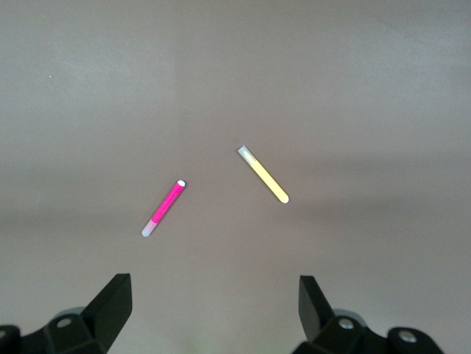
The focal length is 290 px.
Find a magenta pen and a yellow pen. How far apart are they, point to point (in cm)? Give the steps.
Magenta pen: at (163, 208), depth ≈ 53.7 cm
Yellow pen: at (263, 174), depth ≈ 51.5 cm
Difference in the image plane ≈ 19.6 cm
Depth difference = 53.7 - 51.5 = 2.2 cm
Straight-line distance = √(difference in the image plane² + depth difference²) = √(19.6² + 2.2²) = 19.7 cm
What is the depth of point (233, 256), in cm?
56.7
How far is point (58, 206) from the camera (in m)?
0.542
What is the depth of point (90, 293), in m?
0.590
